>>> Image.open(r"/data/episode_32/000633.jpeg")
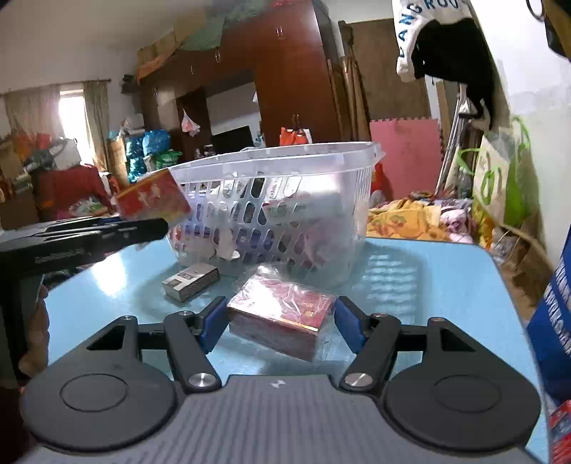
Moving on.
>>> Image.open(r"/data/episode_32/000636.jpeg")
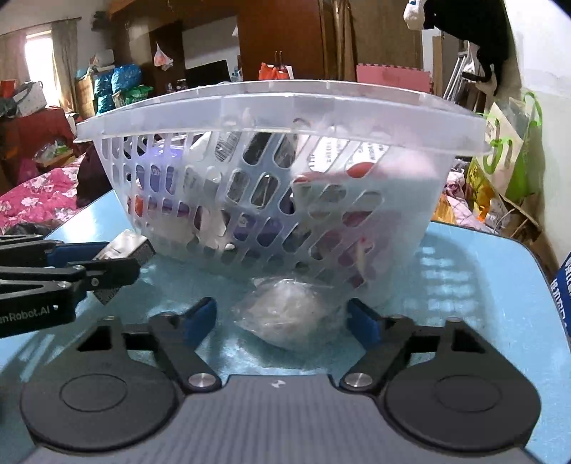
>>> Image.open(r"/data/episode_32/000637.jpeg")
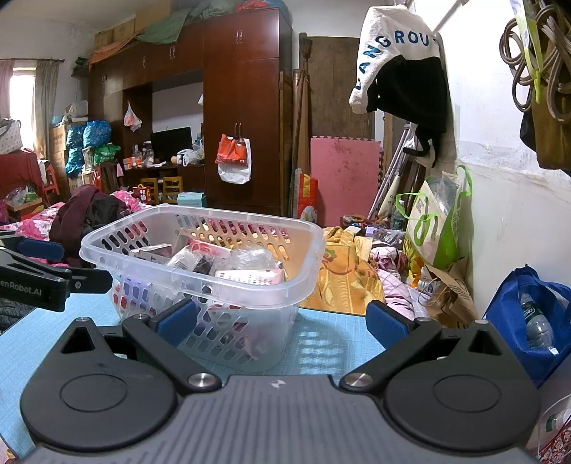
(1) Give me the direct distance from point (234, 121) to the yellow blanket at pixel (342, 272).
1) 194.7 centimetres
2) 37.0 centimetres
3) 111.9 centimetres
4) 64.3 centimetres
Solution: 1
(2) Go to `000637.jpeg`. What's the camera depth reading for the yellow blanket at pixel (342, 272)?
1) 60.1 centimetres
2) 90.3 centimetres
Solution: 2
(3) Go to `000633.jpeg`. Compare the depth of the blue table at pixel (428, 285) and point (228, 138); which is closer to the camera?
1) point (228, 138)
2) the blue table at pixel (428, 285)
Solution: 2
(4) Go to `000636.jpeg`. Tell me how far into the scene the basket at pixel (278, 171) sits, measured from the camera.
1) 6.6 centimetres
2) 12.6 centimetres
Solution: 2
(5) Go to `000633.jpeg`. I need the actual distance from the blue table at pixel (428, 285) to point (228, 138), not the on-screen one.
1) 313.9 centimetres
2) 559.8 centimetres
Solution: 1
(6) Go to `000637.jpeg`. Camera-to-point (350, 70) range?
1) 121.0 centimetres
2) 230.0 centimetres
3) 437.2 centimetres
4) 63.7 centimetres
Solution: 2
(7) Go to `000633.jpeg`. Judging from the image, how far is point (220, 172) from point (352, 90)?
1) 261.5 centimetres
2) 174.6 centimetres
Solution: 1
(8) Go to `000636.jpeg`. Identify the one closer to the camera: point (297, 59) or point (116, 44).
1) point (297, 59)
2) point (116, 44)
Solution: 1
